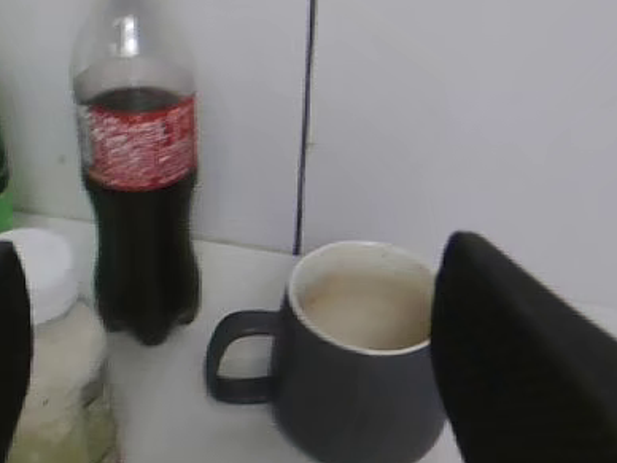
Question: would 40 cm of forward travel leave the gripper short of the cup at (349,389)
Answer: no

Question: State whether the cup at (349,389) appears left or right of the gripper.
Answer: right

